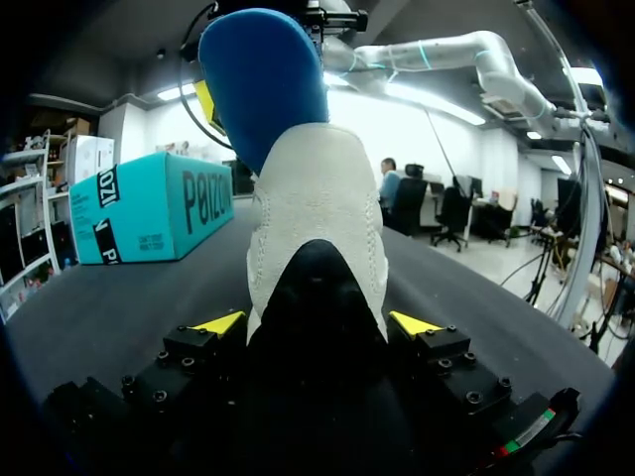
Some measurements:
range to the surface at 334,111:
2.84 metres
the surface at 162,305 depth (from camera):
0.15 metres
closer one (the surface at 447,280, the surface at 398,142):
the surface at 447,280
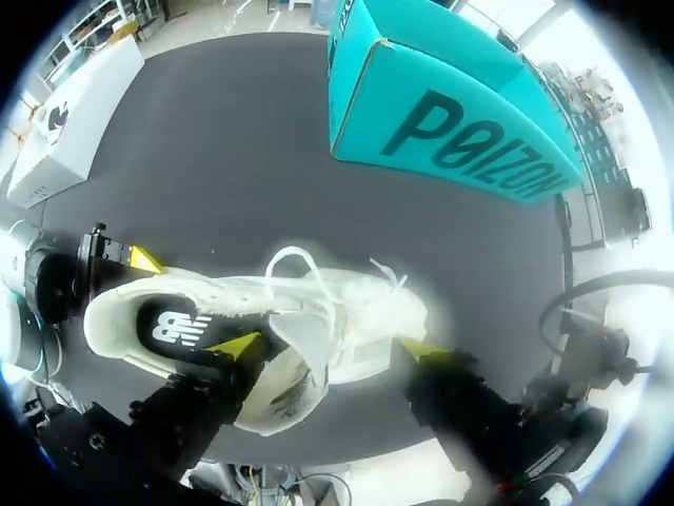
range to the surface at 241,431:
0.19 metres
the surface at 430,338 depth (from camera):
0.24 metres
closer one (the surface at 368,130, the surface at 368,416):
the surface at 368,130
